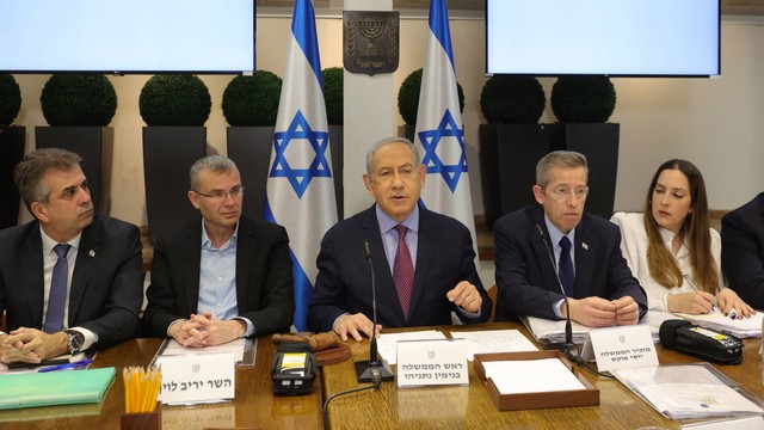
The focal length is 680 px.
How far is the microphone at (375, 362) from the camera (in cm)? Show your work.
Opposite edges: (364, 242), (387, 381)
Real size across the line of sight ≈ 36.5 cm
Size in the image = sqrt((387 - 364)^2 + (381 - 242)^2) = 141 px
Distance from the camera = focal length * real size / size in the image = 680 * 36.5 / 141 = 176.0 cm
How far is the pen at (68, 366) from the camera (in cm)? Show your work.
Opposite edges: (37, 371), (92, 362)
Real size across the line of sight ≈ 15.2 cm
Size in the image = sqrt((92 - 37)^2 + (371 - 362)^2) = 56 px
Distance from the camera = focal length * real size / size in the image = 680 * 15.2 / 56 = 184.6 cm
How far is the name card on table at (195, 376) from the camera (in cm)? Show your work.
Opposite edges: (160, 381), (235, 376)
Real size across the line of sight ≈ 17.6 cm
Size in the image = sqrt((235 - 160)^2 + (381 - 376)^2) = 75 px
Distance from the camera = focal length * real size / size in the image = 680 * 17.6 / 75 = 159.6 cm
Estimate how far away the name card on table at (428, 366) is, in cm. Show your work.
Opposite edges: (396, 364), (468, 361)
Real size across the line of sight ≈ 17.9 cm
Size in the image = sqrt((468 - 396)^2 + (364 - 361)^2) = 72 px
Distance from the camera = focal length * real size / size in the image = 680 * 17.9 / 72 = 169.1 cm
